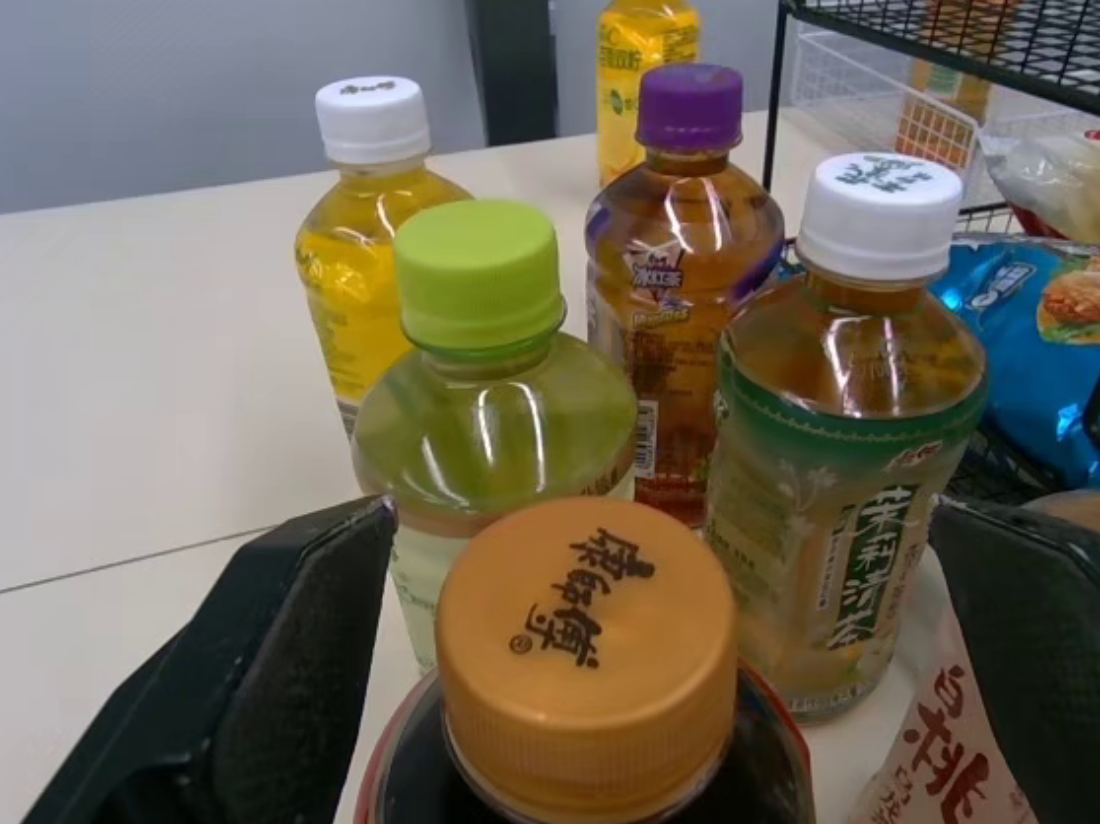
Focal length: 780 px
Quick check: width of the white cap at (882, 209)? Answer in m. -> about 0.029 m
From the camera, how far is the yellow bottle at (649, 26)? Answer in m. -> about 0.443 m
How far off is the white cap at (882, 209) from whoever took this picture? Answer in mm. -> about 147 mm
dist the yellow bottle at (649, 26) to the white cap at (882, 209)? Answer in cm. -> about 35.7 cm
